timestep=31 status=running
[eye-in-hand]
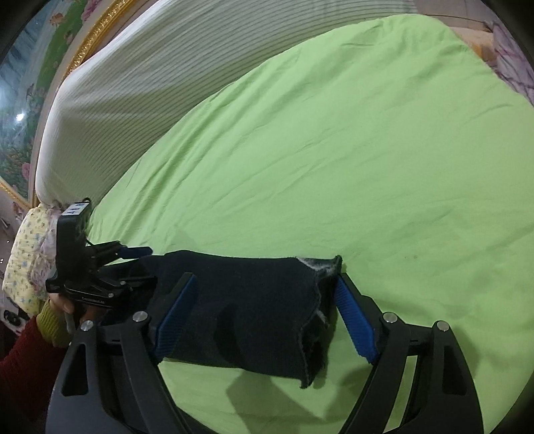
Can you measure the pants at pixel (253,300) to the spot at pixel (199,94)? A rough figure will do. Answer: 43 centimetres
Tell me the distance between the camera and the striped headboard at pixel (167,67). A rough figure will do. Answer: 31 centimetres
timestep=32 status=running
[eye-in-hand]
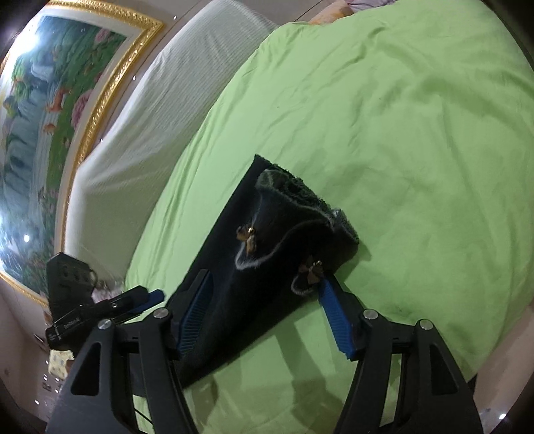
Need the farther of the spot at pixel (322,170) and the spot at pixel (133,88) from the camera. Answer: the spot at pixel (133,88)
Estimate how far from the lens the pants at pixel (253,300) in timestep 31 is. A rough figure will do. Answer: 13 centimetres
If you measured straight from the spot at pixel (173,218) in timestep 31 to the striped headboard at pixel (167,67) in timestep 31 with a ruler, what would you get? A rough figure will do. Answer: 33 centimetres
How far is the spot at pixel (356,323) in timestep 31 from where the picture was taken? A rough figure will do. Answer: 8 centimetres
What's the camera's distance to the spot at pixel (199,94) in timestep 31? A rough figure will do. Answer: 37 centimetres
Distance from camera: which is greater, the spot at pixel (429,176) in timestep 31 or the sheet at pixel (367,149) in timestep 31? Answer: the sheet at pixel (367,149) in timestep 31
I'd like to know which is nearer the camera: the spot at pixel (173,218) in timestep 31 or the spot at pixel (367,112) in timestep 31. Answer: the spot at pixel (367,112) in timestep 31
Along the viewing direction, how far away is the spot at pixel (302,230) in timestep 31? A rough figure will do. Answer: 16 centimetres
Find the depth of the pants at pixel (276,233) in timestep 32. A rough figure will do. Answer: 10 centimetres
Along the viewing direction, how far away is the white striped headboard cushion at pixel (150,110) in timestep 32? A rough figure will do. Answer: 51 centimetres
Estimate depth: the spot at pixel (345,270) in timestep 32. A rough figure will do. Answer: 12 centimetres
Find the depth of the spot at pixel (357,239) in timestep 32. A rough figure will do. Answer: 12 centimetres
